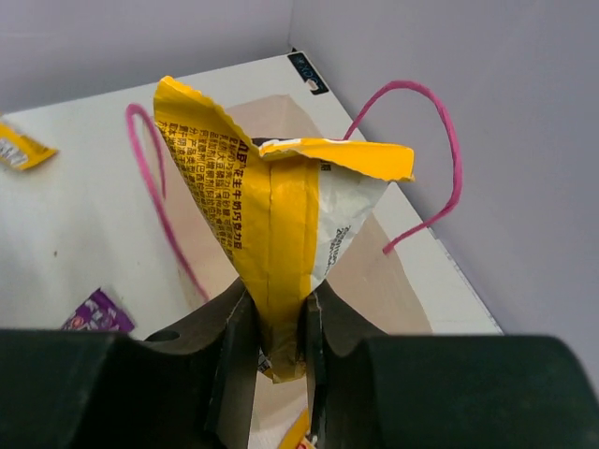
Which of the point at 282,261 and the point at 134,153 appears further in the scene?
the point at 134,153

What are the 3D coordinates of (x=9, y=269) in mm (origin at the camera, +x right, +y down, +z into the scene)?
(-353, 48, 440)

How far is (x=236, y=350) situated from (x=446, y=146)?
1.579ft

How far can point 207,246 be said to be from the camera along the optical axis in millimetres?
495

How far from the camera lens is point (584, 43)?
316 mm

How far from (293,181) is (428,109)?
472mm

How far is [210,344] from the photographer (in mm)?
70

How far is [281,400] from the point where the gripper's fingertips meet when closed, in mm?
329

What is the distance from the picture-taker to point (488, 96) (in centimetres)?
41.5

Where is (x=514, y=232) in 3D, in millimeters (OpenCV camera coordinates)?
(264, 3, 448)

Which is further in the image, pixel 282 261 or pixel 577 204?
pixel 577 204

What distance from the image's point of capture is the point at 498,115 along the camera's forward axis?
0.412 metres

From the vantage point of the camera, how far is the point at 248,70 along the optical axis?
664 mm

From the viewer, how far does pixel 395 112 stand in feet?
1.835

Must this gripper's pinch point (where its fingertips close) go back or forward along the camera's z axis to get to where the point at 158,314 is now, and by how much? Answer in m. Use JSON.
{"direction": "forward", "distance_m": 0.295}

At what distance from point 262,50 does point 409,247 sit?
47.8 cm

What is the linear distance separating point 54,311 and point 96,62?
396 millimetres

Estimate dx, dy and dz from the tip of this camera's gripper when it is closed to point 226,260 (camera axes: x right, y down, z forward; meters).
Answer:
(-0.091, 0.024, 0.341)

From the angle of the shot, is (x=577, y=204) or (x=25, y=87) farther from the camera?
(x=25, y=87)

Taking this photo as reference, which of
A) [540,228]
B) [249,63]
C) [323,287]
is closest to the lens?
[323,287]

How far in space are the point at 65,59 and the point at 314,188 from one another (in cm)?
63.9

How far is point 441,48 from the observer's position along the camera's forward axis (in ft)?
1.460

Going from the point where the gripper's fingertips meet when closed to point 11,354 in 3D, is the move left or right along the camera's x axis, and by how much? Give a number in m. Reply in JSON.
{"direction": "left", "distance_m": 0.020}

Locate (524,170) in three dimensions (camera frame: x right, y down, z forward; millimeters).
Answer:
(252, -67, 407)

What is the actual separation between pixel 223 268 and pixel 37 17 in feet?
1.396

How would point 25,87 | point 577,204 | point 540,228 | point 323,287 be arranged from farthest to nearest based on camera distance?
point 25,87 > point 540,228 > point 577,204 > point 323,287

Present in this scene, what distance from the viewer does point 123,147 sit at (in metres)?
0.546
